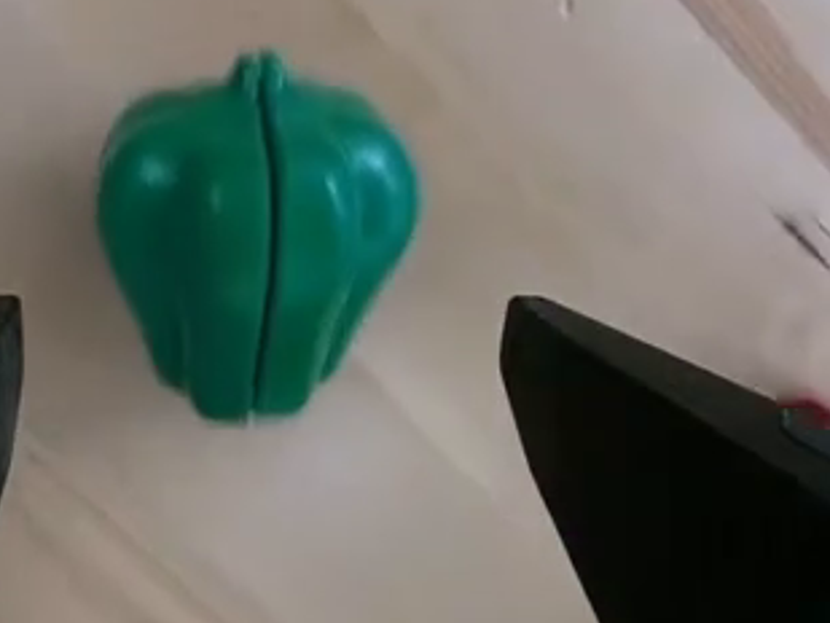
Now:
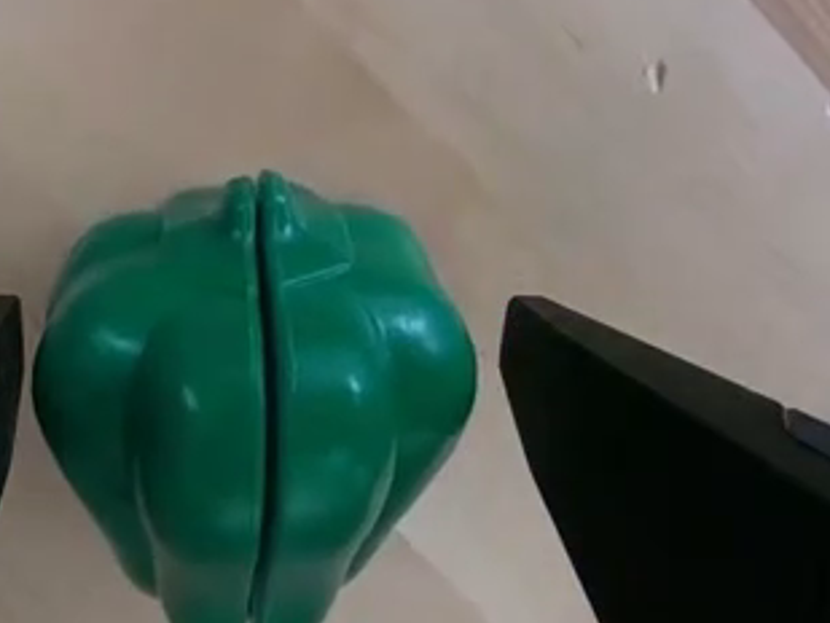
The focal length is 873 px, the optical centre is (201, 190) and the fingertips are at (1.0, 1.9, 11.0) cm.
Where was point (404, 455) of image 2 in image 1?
[364, 264]
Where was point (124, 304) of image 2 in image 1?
[162, 140]
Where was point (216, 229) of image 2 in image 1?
[228, 88]
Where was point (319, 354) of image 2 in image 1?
[308, 163]
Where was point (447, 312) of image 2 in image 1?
[399, 153]
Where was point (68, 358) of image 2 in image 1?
[121, 180]
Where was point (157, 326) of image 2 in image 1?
[188, 152]
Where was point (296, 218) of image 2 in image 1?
[290, 76]
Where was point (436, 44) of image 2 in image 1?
out of view
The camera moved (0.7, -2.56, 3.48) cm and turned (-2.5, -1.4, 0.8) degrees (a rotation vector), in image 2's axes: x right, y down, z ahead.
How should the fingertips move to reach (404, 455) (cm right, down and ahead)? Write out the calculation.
Match in image 1: (364, 264)
Lens distortion: small
With the camera's turn undone = (364, 264) rotated by (2.5, 1.4, -0.8) degrees = (386, 224)
Shift in y = 224 − 455 = -231 px
Pixels from centre = 224 − 190 = 34 px
Depth = (focal length × move down − pixels from centre × move ahead) / shift = (873 × (-2.56) − 34 × 3.48) / (-231) = (-2234.88 − 118.32) / (-231) = -2353.2 / (-231) = 10.2 cm
Right of the camera = (x − centre x) × depth / focal length = (404 − 201) × 10.2 / 873 = 2.4 cm
Down from the camera = (y − centre y) × depth / focal length = (455 − 190) × 10.2 / 873 = 3.1 cm
From the fingertips = (right, down, depth) − fingertips = (2.4, 3.1, 10.2) − (1.0, 1.9, 11.0) = (1.4, 1.2, -0.8) cm
Between the fingers? yes
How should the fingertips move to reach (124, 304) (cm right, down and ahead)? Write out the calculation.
Match in image 1: (162, 140)
Lens distortion: small
With the camera's turn undone = (162, 140) rotated by (2.5, 1.4, -0.8) degrees = (182, 102)
Shift in y = 102 − 304 = -202 px
Pixels from centre = 102 − 190 = -88 px
Depth = (focal length × move down − pixels from centre × move ahead) / shift = (873 × (-2.56) − (-88) × 3.48) / (-202) = (-2234.88 − (-306.24)) / (-202) = -1928.64 / (-202) = 9.5 cm
Right of the camera = (x − centre x) × depth / focal length = (124 − 201) × 9.5 / 873 = -0.8 cm
Down from the camera = (y − centre y) × depth / focal length = (304 − 190) × 9.5 / 873 = 1.2 cm
From the fingertips = (right, down, depth) − fingertips = (-0.8, 1.2, 9.5) − (1.0, 1.9, 11.0) = (-1.8, -0.7, -1.5) cm
Between the fingers? maybe
